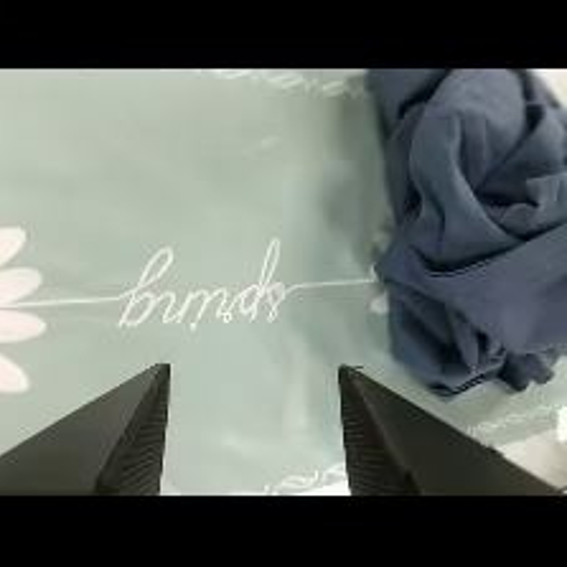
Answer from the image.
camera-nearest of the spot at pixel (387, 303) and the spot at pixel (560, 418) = spot at pixel (387, 303)
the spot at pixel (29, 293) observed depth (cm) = 25.7
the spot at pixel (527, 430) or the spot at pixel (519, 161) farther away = spot at pixel (527, 430)
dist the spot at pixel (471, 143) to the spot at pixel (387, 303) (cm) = 11.0
